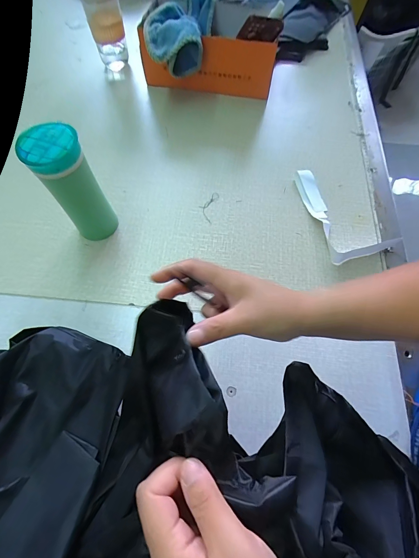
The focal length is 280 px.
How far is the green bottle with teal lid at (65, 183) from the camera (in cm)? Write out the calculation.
Endpoints: (29, 128), (115, 230)
Actual size: about 21.0 cm
Size in the image = sqrt((115 - 29)^2 + (230 - 128)^2) = 133 px
Distance from the camera = focal length * actual size / size in the image = 280 * 21.0 / 133 = 44.2 cm
